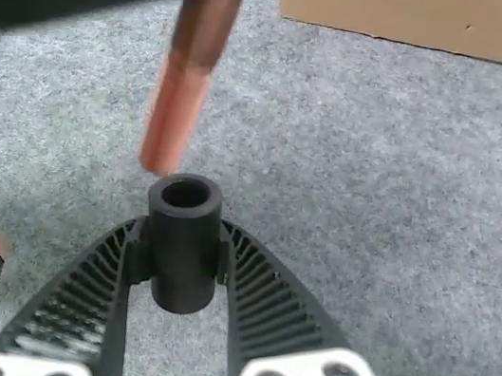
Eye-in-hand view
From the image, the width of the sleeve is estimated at 0.8 inches.
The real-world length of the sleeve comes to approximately 1.6 inches.
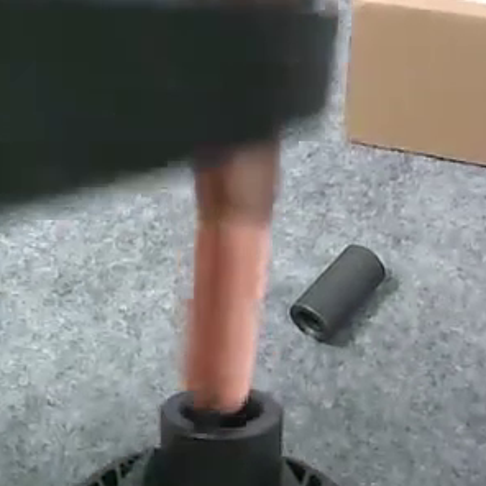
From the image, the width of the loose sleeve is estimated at 0.7 inches.
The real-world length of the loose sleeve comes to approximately 1.5 inches.
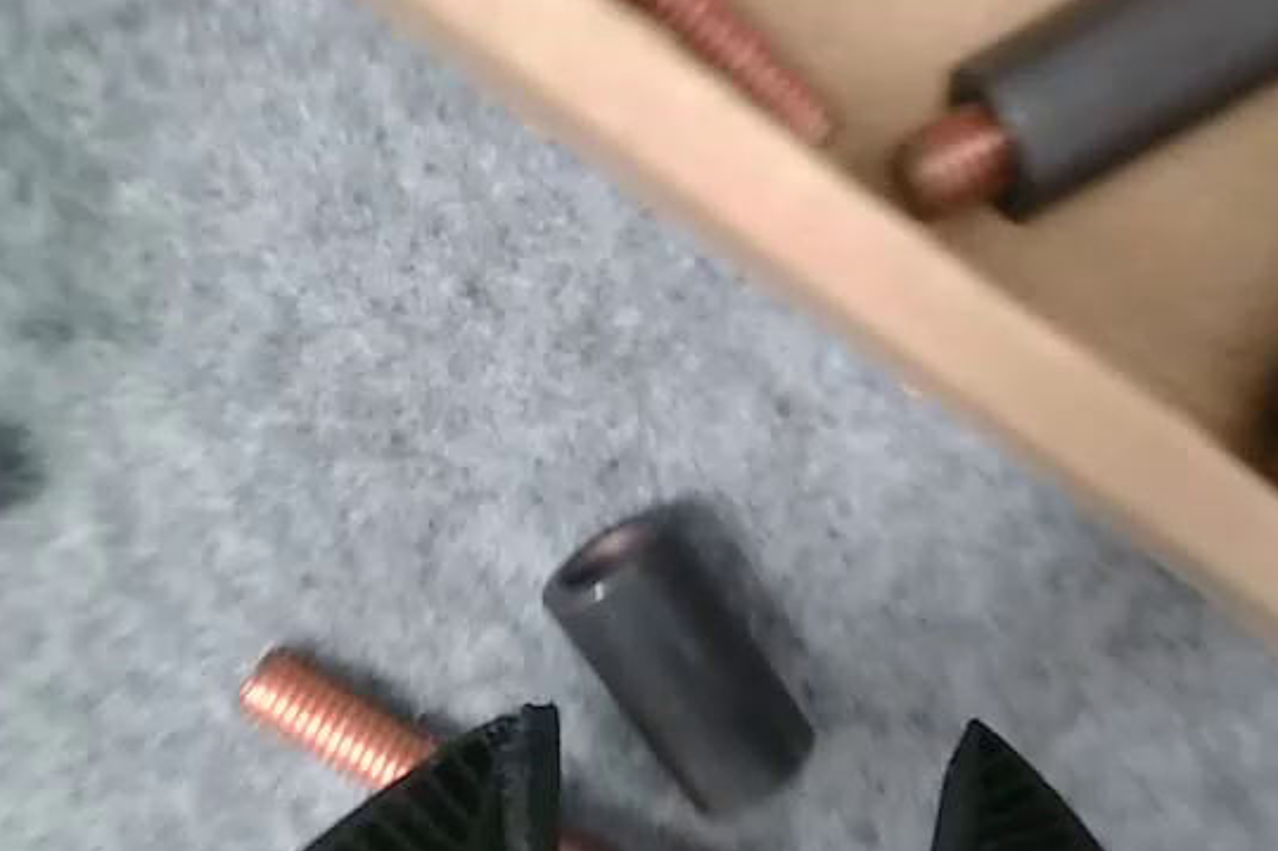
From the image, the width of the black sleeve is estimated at 0.7 inches.
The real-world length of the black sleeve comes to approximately 1.4 inches.
